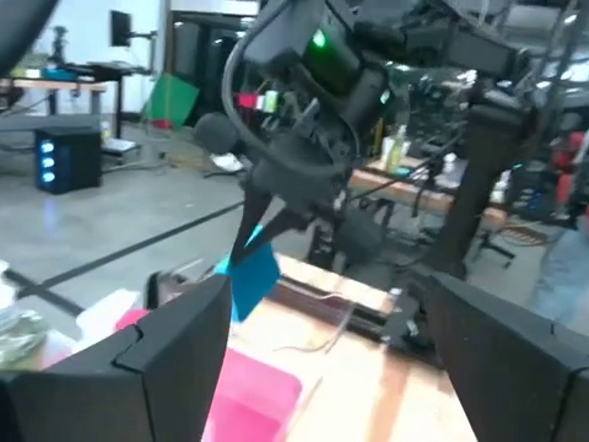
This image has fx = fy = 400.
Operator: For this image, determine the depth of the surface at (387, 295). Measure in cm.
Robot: 84.2 cm
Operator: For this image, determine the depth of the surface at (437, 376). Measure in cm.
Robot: 62.2 cm
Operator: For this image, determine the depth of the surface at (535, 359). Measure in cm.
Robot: 6.4 cm
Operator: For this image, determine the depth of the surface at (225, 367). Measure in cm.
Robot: 50.6 cm
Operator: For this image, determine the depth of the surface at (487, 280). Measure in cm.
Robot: 298.2 cm
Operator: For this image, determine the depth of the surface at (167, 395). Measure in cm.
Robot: 6.7 cm
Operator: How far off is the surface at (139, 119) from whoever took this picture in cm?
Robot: 528.2 cm
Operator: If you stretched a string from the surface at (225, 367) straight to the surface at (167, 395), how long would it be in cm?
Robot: 47.1 cm
